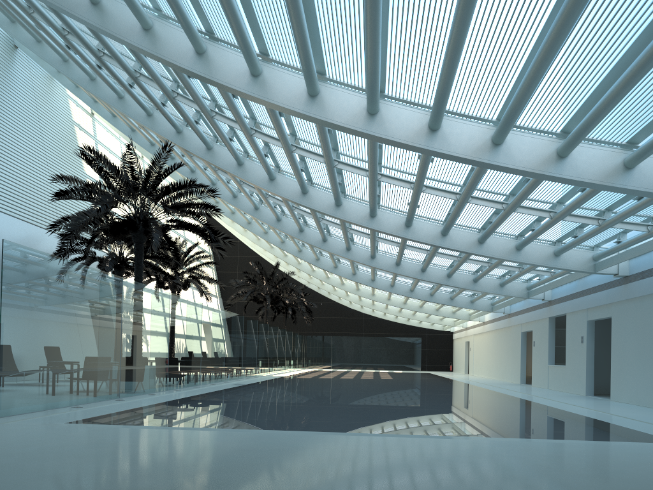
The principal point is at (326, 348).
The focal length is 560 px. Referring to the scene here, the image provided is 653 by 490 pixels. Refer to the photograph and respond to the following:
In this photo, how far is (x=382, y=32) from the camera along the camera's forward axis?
6.91m

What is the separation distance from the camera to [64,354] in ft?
32.6

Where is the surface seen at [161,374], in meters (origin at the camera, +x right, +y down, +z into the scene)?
(-4.30, 0.69, 14.49)

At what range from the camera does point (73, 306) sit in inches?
400

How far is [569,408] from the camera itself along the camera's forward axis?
12.4m

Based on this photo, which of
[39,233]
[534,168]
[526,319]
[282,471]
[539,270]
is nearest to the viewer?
[282,471]

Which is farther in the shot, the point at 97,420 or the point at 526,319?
the point at 526,319

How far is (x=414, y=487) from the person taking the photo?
173 inches

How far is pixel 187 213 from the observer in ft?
50.3

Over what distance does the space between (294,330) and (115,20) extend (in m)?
37.3

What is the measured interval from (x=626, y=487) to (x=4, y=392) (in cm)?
821

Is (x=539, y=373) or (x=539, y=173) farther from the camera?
(x=539, y=373)

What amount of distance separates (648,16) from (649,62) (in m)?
0.42

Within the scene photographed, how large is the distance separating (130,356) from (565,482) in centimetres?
1026

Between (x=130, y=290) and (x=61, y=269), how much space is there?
9.13 ft

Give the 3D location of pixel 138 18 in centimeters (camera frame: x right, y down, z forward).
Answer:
(-284, -500, 842)

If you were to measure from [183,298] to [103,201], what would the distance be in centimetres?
346

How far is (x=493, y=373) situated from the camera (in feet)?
97.1

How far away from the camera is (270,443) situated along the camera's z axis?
251 inches

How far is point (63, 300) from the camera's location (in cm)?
985

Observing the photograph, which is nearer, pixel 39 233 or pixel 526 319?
pixel 39 233

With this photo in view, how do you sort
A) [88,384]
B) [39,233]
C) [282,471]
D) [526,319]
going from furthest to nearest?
[526,319] → [39,233] → [88,384] → [282,471]

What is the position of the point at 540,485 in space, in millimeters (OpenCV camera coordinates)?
(1743, 1118, 4529)
